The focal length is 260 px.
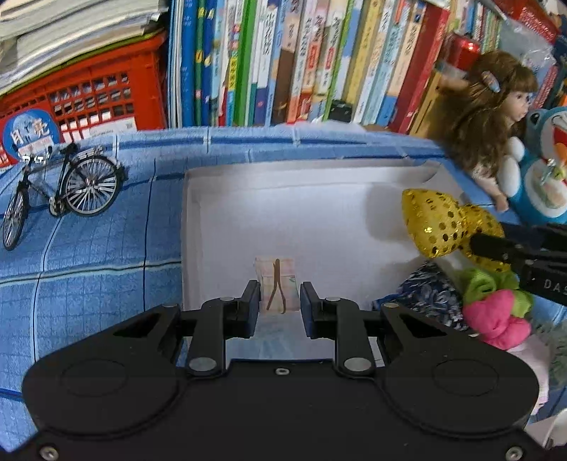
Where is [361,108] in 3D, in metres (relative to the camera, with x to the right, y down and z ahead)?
(0.128, -0.185, 0.384)

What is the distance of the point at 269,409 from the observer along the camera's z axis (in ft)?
0.15

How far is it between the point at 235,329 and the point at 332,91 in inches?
14.00

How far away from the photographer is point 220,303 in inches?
3.69

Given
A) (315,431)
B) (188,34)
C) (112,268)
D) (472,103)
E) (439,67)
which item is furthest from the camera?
(439,67)

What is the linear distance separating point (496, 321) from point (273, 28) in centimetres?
35.9

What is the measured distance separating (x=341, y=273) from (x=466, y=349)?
5.97 inches

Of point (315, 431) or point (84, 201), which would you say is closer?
point (315, 431)

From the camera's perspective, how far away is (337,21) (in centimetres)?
25.7

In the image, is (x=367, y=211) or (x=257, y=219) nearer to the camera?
(x=257, y=219)

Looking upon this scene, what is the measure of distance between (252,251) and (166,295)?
7.6 cm

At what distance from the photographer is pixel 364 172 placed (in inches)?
10.58

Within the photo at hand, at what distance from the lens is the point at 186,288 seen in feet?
0.51

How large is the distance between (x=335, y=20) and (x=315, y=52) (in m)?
0.05

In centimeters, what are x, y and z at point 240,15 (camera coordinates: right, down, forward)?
(-4.4, -22.0, 21.4)

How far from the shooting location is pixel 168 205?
0.23 metres

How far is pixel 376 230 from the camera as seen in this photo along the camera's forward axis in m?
0.24

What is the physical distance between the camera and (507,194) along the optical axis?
30.7cm

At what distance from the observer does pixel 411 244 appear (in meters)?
0.23

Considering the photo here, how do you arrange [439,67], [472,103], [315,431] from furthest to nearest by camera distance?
[439,67]
[472,103]
[315,431]

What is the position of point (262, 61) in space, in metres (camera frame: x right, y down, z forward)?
(-0.024, -0.195, 0.275)

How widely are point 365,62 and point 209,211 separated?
0.31m

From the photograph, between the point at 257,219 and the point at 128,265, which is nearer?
the point at 128,265
